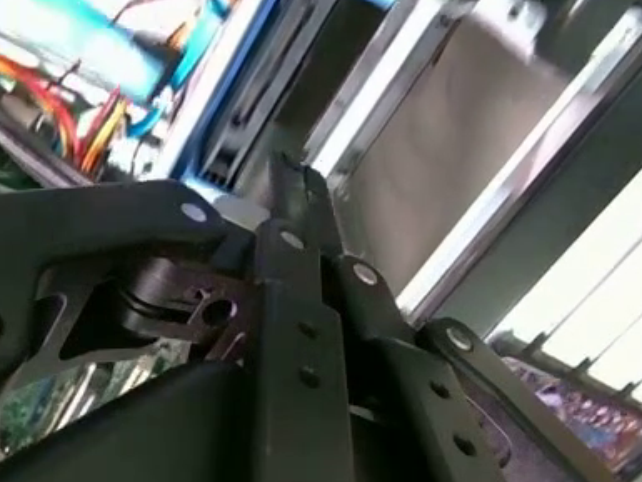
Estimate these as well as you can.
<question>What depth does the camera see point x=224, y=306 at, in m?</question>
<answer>around 0.11 m</answer>
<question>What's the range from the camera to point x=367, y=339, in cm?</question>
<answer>around 11 cm</answer>
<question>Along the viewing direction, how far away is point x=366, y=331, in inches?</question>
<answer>around 4 in</answer>
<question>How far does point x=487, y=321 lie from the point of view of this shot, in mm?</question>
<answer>around 193 mm</answer>
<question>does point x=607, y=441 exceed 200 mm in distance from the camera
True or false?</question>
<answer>true</answer>
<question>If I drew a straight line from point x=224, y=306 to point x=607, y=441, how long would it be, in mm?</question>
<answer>around 428 mm</answer>
